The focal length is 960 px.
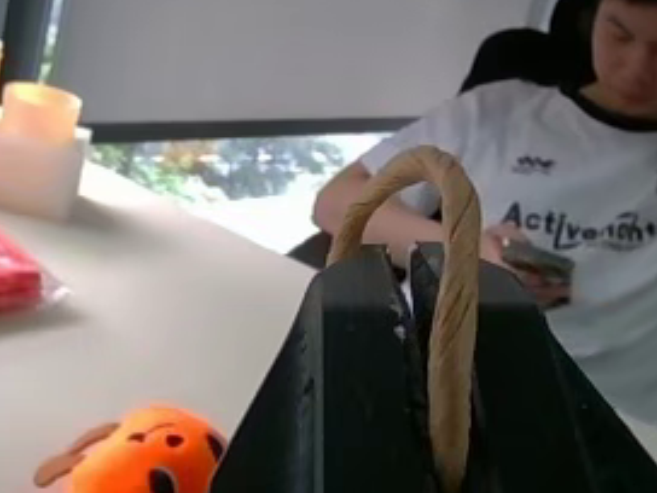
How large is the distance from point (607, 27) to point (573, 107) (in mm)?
133

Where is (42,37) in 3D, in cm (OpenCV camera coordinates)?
(-30.6, -22.2, 101.5)

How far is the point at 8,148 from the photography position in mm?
704

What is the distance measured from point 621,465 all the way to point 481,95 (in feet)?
3.720

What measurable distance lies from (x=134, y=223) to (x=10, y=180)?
107 mm

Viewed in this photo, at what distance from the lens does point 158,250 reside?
741mm

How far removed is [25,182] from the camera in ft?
2.344

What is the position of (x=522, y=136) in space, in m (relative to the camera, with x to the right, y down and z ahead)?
(0.221, -0.126, 1.115)

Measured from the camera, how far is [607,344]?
1072mm

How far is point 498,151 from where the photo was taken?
112.2 cm

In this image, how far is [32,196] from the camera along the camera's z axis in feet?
2.360

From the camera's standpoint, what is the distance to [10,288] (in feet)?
1.897

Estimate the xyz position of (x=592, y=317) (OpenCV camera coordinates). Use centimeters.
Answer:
(28.5, 7.8, 106.3)

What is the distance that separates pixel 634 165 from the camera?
3.487ft

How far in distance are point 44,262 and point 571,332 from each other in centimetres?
62.1

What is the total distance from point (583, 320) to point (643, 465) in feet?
3.387

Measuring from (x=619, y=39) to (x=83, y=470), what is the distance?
0.762m

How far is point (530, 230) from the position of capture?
1081mm
